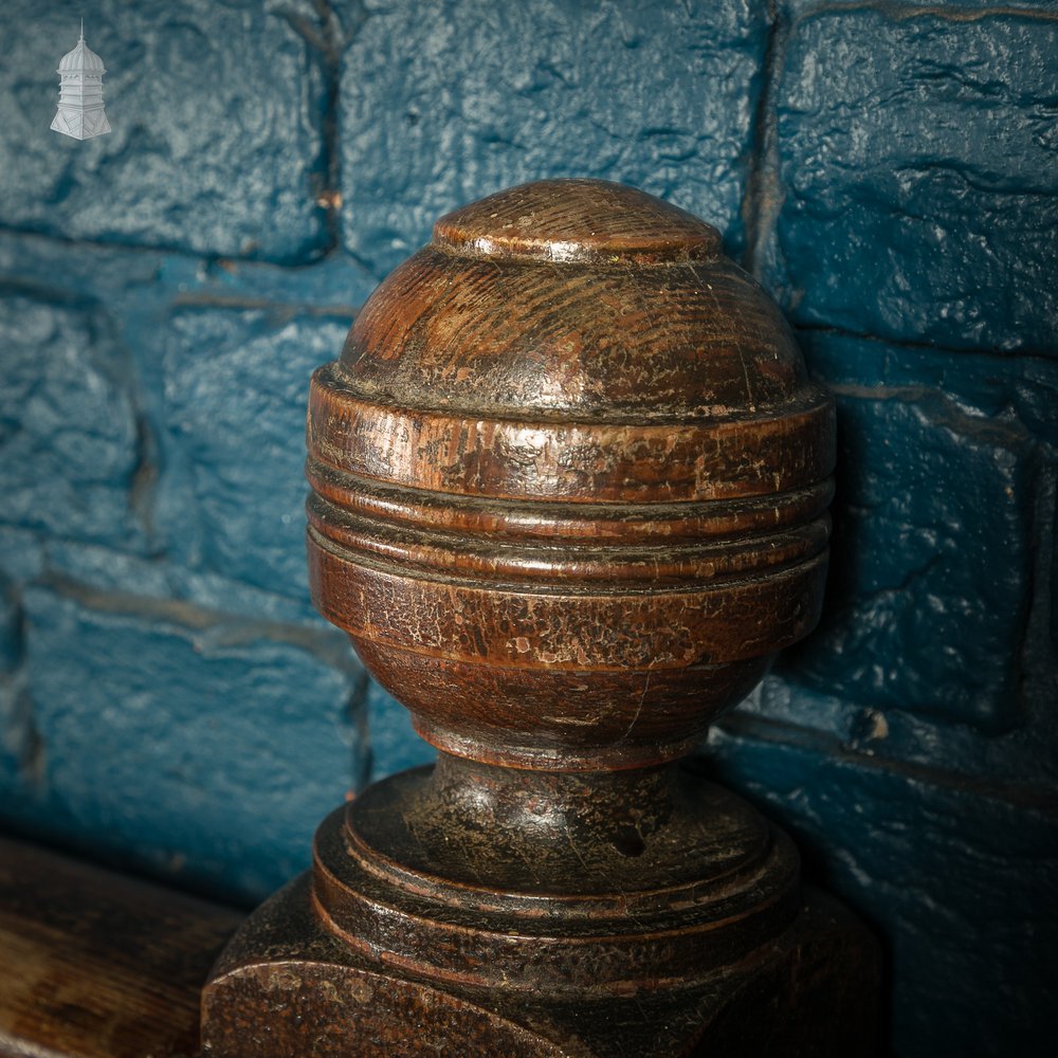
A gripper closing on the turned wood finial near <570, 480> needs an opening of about 97 mm.
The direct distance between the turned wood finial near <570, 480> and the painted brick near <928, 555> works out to 121 mm.
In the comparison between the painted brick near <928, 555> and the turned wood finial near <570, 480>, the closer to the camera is the turned wood finial.
